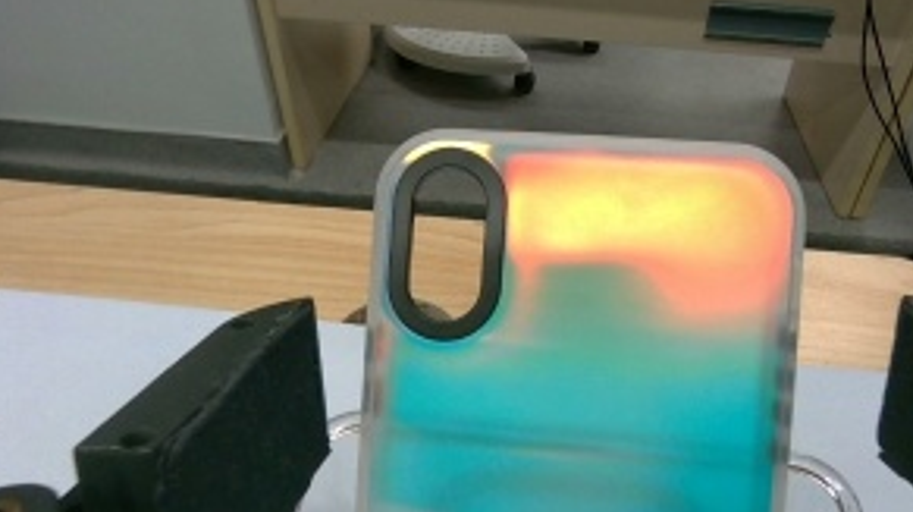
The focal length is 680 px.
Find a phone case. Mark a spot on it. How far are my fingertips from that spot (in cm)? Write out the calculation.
Where the fingertips would meet: pixel (597, 328), depth ~ 11.2 cm
Phone case: pixel (575, 431), depth ~ 11.6 cm
Forward = object depth - fingertip depth = 11.6 - 11.2 = 0.4 cm
Right of the fingertips ~ -0.3 cm
Down from the fingertips ~ 1.8 cm
Distance = sqrt(forward**2 + right**2 + down**2) = sqrt(0.4**2 + (-0.3)**2 + 1.8**2) = 1.9 cm
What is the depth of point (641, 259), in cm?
11.7
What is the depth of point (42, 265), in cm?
29.4
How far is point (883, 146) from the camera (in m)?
1.331
